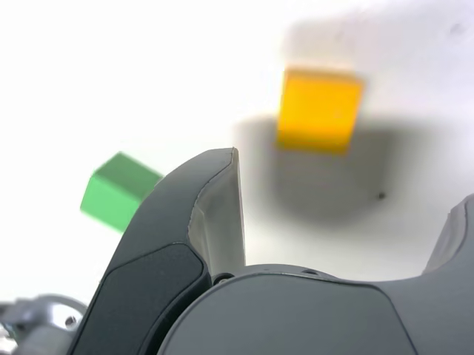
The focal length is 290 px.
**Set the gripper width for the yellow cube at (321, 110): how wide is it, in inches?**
1.6 in

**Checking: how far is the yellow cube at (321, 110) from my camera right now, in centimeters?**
15.5 cm

